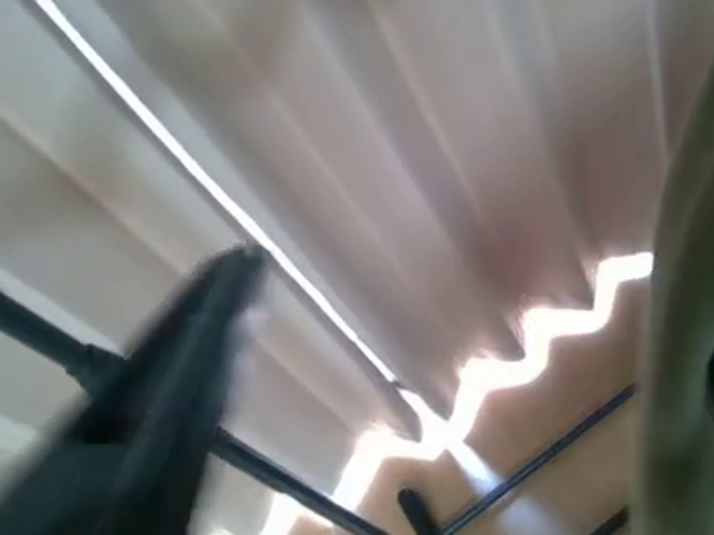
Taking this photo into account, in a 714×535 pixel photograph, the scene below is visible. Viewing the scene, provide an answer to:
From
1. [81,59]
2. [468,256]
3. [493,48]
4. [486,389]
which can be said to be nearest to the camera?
[81,59]

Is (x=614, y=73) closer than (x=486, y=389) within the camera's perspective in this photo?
Yes

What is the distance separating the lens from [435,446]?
3.874ft

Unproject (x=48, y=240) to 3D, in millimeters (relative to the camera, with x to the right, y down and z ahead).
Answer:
(-320, -28, 655)

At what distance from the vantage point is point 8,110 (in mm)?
578

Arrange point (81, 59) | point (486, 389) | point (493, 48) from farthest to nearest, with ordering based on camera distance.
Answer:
point (486, 389) > point (493, 48) > point (81, 59)

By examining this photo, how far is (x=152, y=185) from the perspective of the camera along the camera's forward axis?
66.8cm

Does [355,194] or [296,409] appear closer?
[355,194]

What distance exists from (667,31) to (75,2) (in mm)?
743

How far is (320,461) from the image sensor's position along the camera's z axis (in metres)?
1.115

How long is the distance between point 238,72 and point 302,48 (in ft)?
0.235

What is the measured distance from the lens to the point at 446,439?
117.8 centimetres

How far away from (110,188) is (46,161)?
0.206 feet

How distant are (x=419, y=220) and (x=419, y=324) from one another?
0.238 meters

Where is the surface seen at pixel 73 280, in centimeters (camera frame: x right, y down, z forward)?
(-31.1, 1.5, 69.1)

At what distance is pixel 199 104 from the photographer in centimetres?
63.3

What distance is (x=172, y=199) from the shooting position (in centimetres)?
68.7

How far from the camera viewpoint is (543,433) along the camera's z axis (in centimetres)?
109.9

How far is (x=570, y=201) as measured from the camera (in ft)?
3.167

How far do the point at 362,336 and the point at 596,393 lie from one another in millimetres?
490

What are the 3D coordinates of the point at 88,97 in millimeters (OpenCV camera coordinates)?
(-250, -159, 589)

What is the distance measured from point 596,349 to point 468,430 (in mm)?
305

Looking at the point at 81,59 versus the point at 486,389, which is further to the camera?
the point at 486,389
